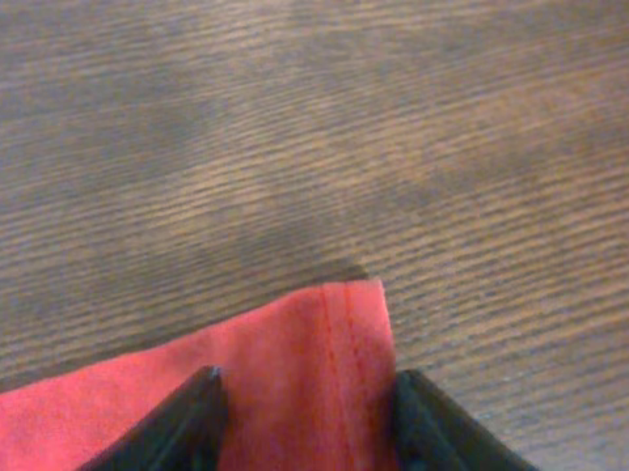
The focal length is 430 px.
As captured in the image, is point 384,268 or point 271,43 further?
point 271,43

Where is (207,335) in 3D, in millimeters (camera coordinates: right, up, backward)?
(-26, -24, -103)

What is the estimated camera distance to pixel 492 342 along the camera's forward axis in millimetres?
107

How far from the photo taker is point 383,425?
3.68 inches

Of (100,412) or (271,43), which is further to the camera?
(271,43)

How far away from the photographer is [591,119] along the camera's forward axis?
0.128 m

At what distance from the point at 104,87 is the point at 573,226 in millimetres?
144

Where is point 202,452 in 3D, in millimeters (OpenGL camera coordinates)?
(-21, -41, -79)

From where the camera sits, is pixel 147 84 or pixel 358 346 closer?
pixel 358 346

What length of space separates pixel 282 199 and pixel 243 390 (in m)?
0.051

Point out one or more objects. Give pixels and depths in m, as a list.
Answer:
- orange-red T-shirt (286, 332): 0.102 m
- table (286, 131): 0.126 m

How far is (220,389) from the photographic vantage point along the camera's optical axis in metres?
0.095

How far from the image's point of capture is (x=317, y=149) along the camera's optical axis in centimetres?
12.4

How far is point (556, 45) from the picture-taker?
13.7cm

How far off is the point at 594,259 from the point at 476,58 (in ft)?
0.231

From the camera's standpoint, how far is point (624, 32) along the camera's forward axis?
0.457 feet

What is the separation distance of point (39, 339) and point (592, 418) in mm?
138

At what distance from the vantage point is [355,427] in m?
0.093
